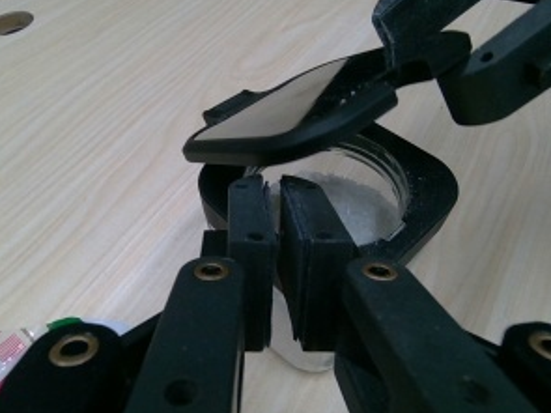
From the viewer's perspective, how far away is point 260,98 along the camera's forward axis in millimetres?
158

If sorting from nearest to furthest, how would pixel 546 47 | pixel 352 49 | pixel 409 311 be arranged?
pixel 409 311
pixel 546 47
pixel 352 49

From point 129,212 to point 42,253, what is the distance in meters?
0.054

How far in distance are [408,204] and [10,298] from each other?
0.202m

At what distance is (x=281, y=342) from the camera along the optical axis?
0.179 metres

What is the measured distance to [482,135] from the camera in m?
0.280

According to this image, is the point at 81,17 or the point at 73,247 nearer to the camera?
the point at 73,247

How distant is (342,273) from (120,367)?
0.133 feet

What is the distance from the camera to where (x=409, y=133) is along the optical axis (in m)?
0.283

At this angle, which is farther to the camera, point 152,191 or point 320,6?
point 320,6

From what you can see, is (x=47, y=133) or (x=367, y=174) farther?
(x=47, y=133)

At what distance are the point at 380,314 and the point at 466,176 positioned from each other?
0.222 metres

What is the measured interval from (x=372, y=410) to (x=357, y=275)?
2.2cm

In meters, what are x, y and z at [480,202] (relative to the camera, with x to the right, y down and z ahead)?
(0.119, -0.002, 0.245)

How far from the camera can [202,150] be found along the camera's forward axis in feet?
0.461

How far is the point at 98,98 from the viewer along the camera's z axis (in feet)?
1.021

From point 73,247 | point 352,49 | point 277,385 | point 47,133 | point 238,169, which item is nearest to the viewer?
point 238,169

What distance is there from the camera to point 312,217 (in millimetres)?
86

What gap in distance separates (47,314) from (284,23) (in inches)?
12.32

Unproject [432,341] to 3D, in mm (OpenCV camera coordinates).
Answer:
(21, 18, 57)

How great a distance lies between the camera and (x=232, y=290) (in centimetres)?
6.7

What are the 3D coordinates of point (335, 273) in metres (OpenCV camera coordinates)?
(0.011, 0.013, 0.079)

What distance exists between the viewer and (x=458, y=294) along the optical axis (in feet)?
0.684
